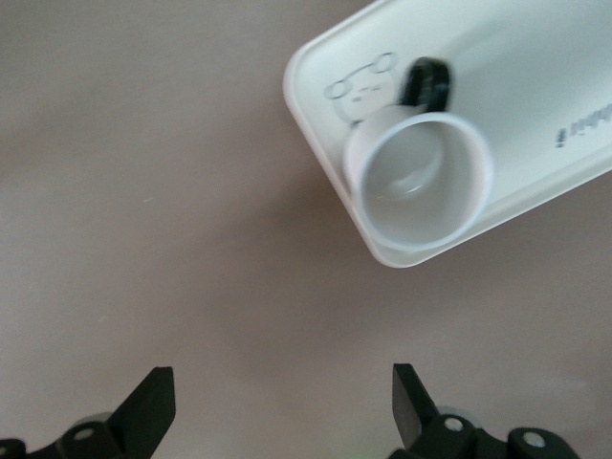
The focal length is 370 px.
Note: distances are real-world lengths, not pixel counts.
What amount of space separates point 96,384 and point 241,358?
171 mm

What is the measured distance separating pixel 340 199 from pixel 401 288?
0.119 m

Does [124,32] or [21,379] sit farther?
[21,379]

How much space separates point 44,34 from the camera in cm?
27.4

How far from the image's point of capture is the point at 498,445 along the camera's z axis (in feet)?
0.333

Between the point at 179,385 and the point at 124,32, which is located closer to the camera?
the point at 124,32

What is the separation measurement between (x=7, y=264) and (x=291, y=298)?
0.274m

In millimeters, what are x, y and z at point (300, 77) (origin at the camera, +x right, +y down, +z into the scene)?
(-7, -123, 293)

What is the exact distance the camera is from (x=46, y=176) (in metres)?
0.317

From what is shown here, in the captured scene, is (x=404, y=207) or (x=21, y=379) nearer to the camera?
(x=404, y=207)

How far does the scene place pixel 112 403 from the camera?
43.1 cm

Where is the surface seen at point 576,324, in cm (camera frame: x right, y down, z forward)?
(30.3, 10.3, 41.6)

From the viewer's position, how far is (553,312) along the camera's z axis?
0.407 meters

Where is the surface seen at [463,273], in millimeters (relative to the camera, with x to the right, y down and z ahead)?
(159, 41, 380)

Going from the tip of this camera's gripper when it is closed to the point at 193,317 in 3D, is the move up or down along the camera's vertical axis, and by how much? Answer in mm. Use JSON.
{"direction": "down", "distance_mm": 26}

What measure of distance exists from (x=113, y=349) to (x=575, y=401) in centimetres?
56.3

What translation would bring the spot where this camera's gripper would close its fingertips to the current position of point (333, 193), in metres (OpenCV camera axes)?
(0.032, -0.099, 0.174)

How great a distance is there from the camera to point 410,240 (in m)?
0.273

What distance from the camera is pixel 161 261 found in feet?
1.172

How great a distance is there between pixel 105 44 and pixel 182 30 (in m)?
0.059

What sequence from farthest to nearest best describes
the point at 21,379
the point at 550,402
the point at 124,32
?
the point at 550,402 > the point at 21,379 > the point at 124,32

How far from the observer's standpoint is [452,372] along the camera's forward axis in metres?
0.437

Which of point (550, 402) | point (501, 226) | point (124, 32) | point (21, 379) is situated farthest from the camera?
point (550, 402)

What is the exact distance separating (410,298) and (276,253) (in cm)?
15.0

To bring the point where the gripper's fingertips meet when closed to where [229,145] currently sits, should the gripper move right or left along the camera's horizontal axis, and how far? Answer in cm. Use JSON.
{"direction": "left", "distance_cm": 5.7}

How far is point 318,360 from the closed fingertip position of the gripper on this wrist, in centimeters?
26.8

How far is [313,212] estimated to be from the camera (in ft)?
1.130
